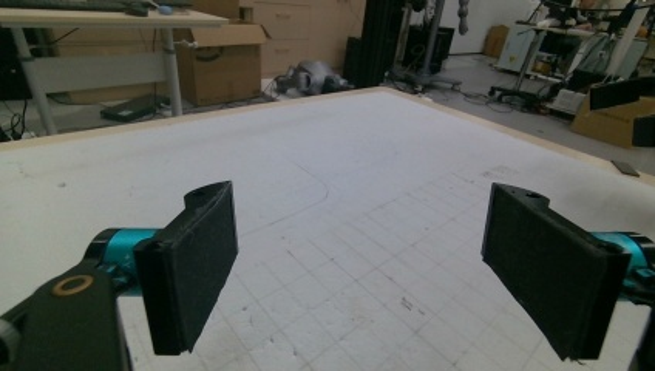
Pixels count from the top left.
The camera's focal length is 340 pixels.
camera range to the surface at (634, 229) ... 0.304 m
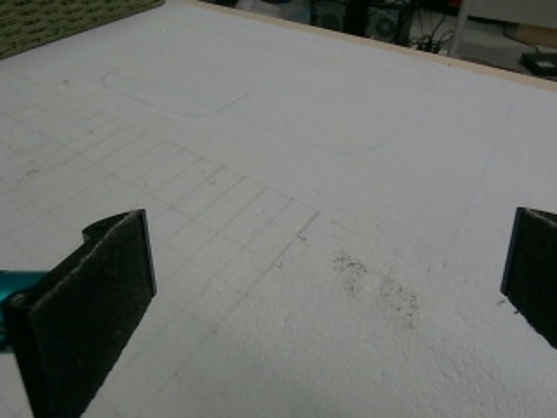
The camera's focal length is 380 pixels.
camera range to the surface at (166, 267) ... 0.203 m
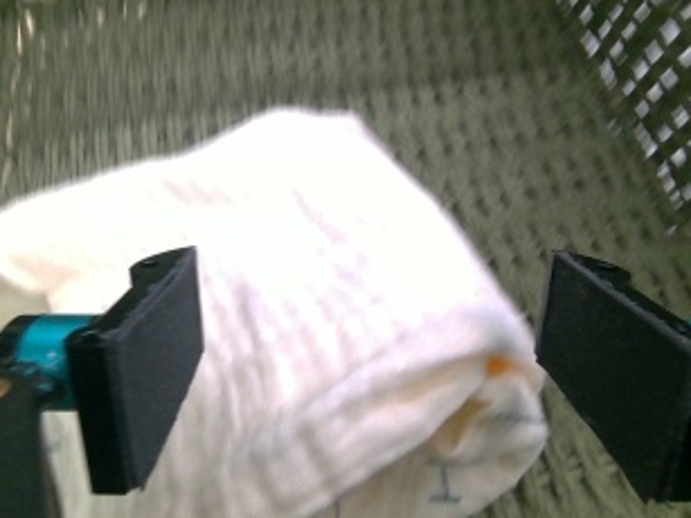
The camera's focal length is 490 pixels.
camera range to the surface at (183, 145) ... 0.194 m
